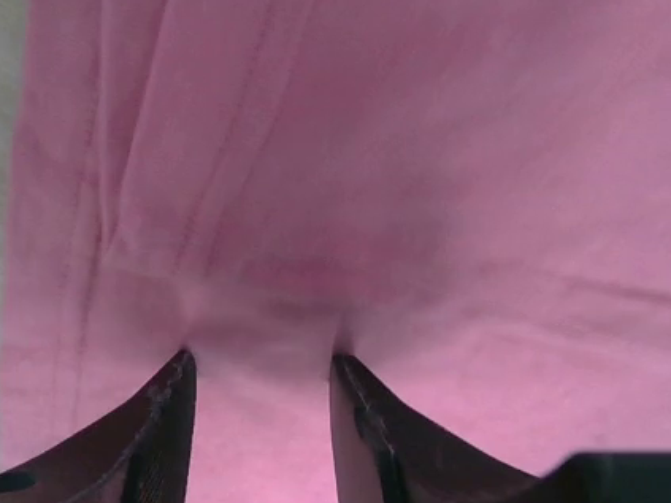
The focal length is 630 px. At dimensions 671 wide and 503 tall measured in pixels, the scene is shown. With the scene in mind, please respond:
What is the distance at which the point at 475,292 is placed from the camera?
5.36 inches

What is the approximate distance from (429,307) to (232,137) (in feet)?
0.188

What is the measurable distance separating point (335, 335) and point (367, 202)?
0.119ft

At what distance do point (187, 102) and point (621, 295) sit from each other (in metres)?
0.099

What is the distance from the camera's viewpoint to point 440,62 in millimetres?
106

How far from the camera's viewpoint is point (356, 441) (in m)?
0.100

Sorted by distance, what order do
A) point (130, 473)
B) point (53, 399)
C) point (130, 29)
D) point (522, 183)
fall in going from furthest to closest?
point (53, 399) → point (522, 183) → point (130, 29) → point (130, 473)

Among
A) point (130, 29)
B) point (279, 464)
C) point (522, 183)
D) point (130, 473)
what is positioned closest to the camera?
point (130, 473)

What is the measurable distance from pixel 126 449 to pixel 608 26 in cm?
9.8

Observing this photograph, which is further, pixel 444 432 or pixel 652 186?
pixel 652 186

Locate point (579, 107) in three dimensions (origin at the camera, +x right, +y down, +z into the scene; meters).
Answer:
(0.042, -0.025, 0.112)

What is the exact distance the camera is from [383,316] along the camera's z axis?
139mm

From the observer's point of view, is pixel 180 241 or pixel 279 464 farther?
pixel 279 464

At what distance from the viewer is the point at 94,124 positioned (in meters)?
0.107

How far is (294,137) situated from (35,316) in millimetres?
73

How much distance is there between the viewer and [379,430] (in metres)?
0.094

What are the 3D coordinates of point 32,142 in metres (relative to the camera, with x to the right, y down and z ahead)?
(-0.055, -0.020, 0.109)

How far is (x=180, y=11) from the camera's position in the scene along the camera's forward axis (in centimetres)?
9.8

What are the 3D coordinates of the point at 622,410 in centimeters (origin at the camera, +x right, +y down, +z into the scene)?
(7.3, 4.1, 16.4)

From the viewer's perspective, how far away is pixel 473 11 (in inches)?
3.98

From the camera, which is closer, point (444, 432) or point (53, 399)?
point (444, 432)

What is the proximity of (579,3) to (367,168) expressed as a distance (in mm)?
42

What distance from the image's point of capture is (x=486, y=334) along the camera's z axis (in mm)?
144
